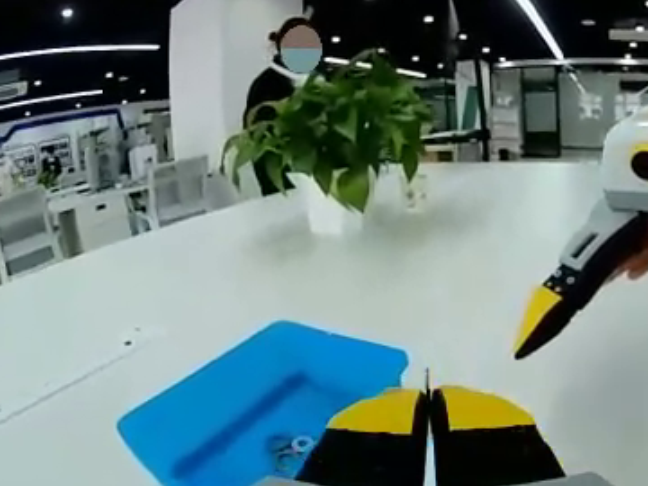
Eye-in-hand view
Estimate the true distance between the spot at <278, 454> and the potted plant at <341, 135>. Answer in millimeters.
=> 493 mm
Estimate the true distance between the spot at <402, 337> and the spot at <560, 306>. Answer in millimeters.
=> 179 mm
Estimate the true distance between the spot at <143, 258> and the spot at <265, 11>. Answer in millimeters.
=> 3290 mm
Estimate the true distance between the spot at <585, 26> and the spot at <204, 402>. Answer in millimeters.
=> 6081 mm
how far away is the spot at <143, 258> from the camera in this shot
Answer in millimeters.
=> 748 mm
Distance of the potted plant at <341, 135> from the lens? Answer in millimeters.
=> 602 mm
Which of these two is further from the camera: the spot at <585, 26>, the spot at <560, 306>?
=> The spot at <585, 26>
